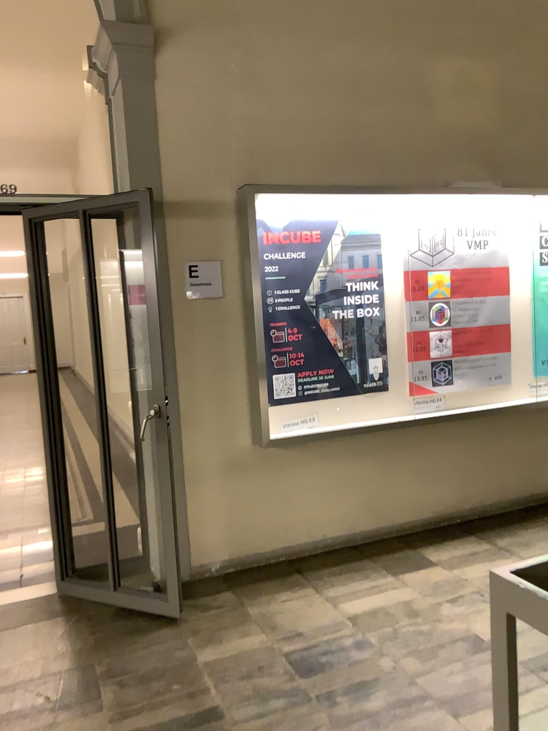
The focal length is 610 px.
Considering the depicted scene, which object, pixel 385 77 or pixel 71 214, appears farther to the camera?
pixel 385 77

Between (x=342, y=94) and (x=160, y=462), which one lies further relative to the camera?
(x=342, y=94)

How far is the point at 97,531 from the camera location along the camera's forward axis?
11.0 feet

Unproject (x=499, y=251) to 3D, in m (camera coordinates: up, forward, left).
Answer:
(0.72, 4.14, -1.54)

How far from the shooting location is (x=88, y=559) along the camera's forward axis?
3.36 meters

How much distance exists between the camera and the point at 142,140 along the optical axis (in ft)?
10.7

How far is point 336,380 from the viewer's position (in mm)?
3744

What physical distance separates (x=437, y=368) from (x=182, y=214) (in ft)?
6.25

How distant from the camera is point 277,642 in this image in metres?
2.77

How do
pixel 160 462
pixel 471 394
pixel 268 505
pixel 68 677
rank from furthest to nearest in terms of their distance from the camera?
1. pixel 471 394
2. pixel 268 505
3. pixel 160 462
4. pixel 68 677

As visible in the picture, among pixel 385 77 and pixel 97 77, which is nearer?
pixel 97 77

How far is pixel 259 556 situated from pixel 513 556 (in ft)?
4.85

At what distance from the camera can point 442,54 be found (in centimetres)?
393

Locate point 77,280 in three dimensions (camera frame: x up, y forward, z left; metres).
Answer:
(0.44, 3.46, 1.11)

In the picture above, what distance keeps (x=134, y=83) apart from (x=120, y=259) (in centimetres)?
95

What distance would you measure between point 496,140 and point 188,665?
3689 mm

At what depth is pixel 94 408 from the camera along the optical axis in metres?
3.35

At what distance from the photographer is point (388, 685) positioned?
2424 millimetres

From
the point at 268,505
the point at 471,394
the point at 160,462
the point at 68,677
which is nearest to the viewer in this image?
the point at 68,677

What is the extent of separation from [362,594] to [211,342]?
1.59m

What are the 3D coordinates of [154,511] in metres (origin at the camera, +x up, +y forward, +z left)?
(-0.76, 3.02, 0.59)

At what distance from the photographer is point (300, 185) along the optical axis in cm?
364

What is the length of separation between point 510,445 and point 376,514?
1148 mm
